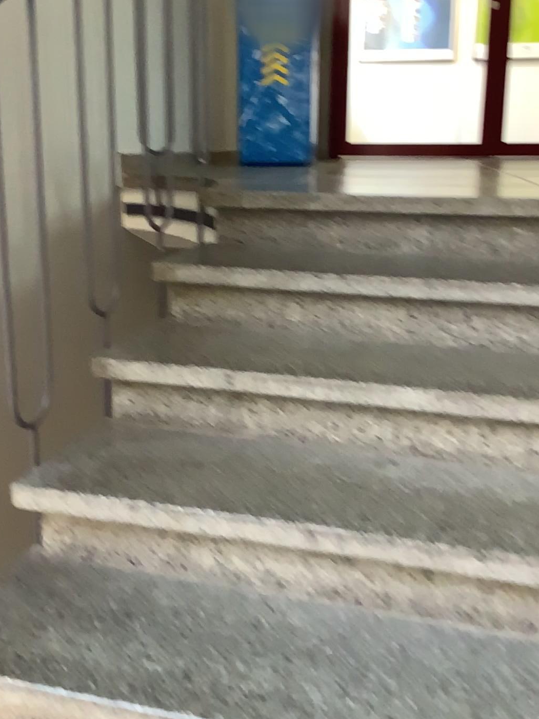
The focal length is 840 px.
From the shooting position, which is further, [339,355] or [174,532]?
[339,355]

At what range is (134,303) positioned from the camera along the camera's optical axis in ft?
9.30

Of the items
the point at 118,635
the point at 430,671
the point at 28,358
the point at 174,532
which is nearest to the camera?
the point at 430,671

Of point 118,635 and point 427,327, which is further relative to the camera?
point 427,327

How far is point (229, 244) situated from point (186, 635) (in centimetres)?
117

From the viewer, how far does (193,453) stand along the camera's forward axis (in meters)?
1.72

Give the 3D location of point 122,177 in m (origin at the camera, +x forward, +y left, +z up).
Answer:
(2.43, 0.43, 0.53)

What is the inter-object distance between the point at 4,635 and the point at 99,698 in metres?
0.23

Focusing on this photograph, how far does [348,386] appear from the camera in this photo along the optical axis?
1.70 m

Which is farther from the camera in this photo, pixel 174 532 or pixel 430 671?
pixel 174 532

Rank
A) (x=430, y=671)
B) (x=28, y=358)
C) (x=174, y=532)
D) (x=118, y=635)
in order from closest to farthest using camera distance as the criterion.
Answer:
(x=430, y=671), (x=118, y=635), (x=174, y=532), (x=28, y=358)

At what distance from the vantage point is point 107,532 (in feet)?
5.34

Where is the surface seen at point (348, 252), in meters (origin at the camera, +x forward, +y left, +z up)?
(2.17, -0.20, 0.28)

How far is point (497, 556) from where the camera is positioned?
54.3 inches

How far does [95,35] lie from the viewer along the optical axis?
2.69 metres

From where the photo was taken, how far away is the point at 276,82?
13.2 feet

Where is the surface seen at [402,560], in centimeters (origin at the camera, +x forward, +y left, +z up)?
(143, -22, -33)

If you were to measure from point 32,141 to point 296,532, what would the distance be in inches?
49.8

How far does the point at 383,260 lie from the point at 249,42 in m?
2.44

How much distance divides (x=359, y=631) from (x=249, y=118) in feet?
10.8

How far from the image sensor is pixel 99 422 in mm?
1940

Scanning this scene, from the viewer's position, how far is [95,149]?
8.85ft

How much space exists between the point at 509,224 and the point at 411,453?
0.77m
